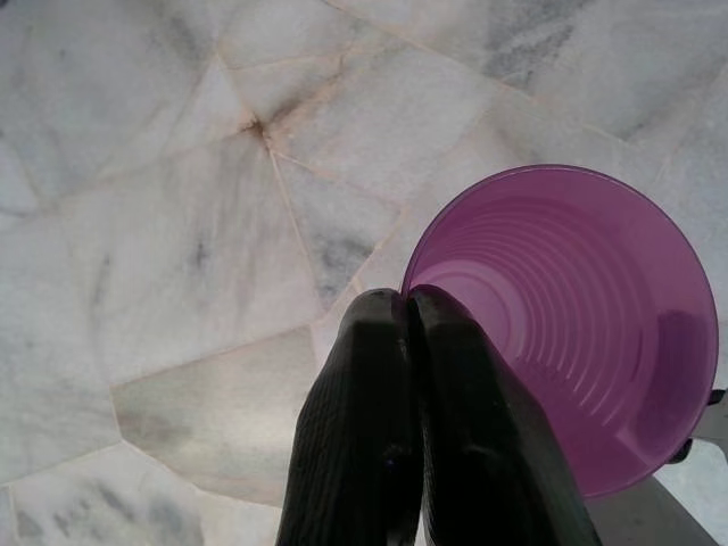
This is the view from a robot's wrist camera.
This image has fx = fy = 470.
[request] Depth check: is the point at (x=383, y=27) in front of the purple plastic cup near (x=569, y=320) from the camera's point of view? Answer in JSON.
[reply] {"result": false}
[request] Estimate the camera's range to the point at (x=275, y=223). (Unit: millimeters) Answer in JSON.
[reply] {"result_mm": 706}
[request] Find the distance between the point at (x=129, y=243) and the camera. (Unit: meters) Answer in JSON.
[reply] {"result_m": 0.746}
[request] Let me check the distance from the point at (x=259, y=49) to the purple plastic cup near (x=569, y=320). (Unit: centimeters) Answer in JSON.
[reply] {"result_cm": 72.1}
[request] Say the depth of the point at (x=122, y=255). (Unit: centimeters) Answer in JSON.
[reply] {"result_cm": 74.6}
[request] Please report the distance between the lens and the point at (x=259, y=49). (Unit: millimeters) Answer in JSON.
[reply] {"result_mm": 724}
